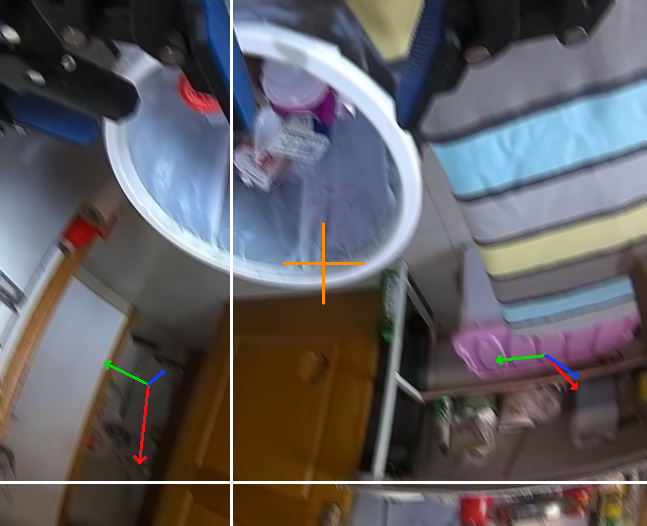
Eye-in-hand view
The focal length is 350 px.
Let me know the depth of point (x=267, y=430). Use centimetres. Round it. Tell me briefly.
Maybe 115 cm.
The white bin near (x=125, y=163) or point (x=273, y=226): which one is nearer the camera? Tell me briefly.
The white bin near (x=125, y=163), I think.
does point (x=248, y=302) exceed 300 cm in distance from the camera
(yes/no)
no
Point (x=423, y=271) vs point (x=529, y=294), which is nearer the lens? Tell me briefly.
Point (x=529, y=294), it seems.
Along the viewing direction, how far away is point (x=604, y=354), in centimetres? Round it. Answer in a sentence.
I'd say 81 cm.
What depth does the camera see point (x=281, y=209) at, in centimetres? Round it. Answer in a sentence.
I'd estimate 37 cm.
